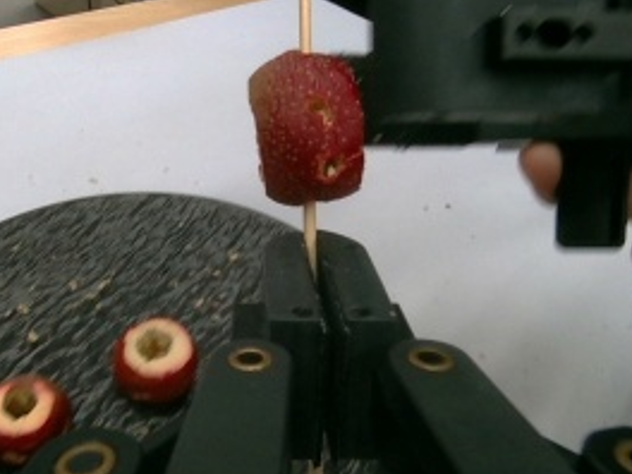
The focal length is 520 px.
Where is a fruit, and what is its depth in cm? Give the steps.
Pixel: (302, 84)
Edges: (298, 52), (319, 199)
Span in pixels = √((319 - 298)² + (199 - 52)²) = 148 px
Real span ≈ 2.4 cm
Depth = focal length × real span / span in pixels = 520 × 2.4 / 148 = 8.4 cm
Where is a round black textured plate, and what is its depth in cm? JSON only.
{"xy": [96, 264], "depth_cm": 23.3}
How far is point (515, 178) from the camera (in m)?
0.343
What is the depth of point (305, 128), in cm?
8.1
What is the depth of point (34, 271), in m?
0.223
